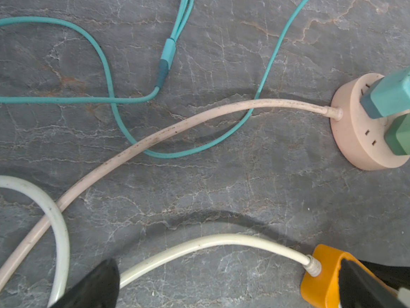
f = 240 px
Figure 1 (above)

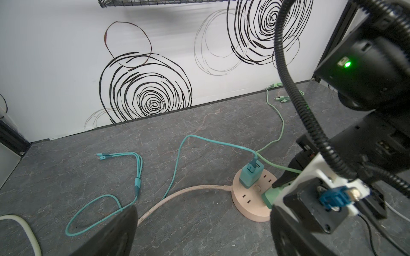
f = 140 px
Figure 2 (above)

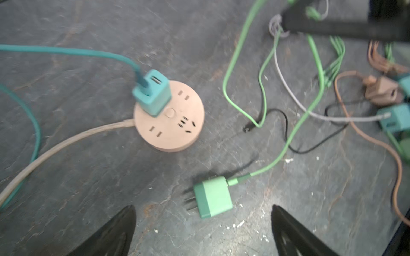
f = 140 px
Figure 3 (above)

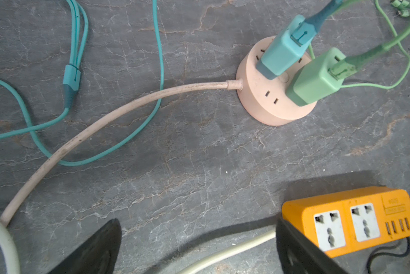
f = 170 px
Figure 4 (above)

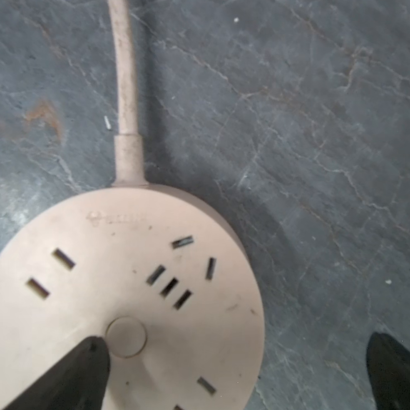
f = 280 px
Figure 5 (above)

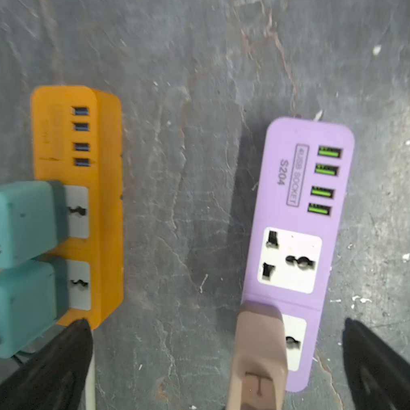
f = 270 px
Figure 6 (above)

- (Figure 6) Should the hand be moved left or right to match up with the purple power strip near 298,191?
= right
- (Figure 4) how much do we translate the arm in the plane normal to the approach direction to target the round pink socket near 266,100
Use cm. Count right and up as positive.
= [8.0, 3.1]
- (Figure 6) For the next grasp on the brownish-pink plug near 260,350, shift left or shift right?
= right
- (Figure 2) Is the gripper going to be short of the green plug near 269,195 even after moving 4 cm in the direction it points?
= yes
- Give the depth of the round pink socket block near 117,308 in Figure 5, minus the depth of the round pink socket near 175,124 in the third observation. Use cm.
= -10.6
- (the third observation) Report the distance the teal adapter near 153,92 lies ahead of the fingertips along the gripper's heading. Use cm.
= 10.6
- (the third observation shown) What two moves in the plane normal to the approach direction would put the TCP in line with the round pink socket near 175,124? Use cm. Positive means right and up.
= [-3.8, 0.2]
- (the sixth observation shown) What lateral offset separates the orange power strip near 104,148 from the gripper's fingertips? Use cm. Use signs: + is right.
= -7.5
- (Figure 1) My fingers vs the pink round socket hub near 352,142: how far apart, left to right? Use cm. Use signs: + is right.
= 13.2
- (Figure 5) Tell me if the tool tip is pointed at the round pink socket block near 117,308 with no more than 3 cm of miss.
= no
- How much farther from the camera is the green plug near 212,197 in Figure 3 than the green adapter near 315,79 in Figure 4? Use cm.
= 3.1
